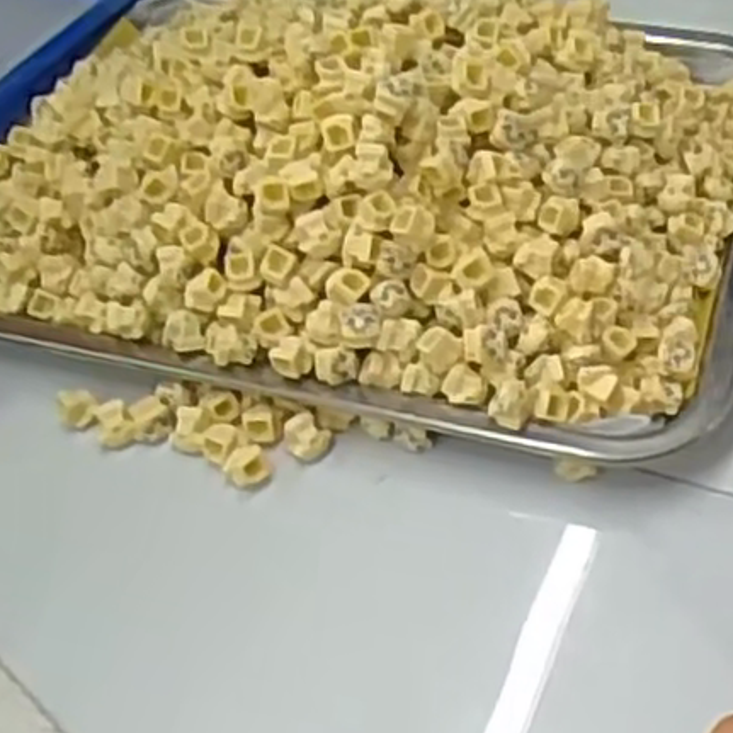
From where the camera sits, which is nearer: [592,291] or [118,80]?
[592,291]

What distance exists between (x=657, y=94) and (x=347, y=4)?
0.455 feet

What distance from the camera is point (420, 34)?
488 mm

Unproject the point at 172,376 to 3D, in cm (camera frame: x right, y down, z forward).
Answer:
(-7.2, 0.4, 45.2)

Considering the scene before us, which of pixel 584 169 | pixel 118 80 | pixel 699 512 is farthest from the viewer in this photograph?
pixel 118 80

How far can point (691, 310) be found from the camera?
1.477ft

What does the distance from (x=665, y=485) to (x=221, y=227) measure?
7.41 inches

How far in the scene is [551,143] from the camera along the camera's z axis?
1.491 feet

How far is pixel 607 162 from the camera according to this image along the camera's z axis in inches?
18.13

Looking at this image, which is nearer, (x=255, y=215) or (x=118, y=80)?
(x=255, y=215)

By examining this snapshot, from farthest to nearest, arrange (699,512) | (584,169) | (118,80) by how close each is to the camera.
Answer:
1. (118,80)
2. (584,169)
3. (699,512)

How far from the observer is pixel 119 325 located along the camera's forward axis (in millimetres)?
459

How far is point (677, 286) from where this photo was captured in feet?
1.468

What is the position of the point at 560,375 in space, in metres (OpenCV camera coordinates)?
(0.069, 0.003, 0.420)

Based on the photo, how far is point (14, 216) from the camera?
499 millimetres

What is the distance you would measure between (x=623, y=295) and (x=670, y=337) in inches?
0.92

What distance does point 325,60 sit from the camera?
455 mm

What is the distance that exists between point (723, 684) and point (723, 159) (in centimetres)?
22.6

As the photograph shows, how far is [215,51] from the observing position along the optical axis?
48.2 centimetres

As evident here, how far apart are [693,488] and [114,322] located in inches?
8.77

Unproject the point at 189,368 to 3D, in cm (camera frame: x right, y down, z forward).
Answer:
(-6.6, 0.0, 45.2)

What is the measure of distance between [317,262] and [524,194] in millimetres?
81

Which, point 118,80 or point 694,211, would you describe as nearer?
point 694,211
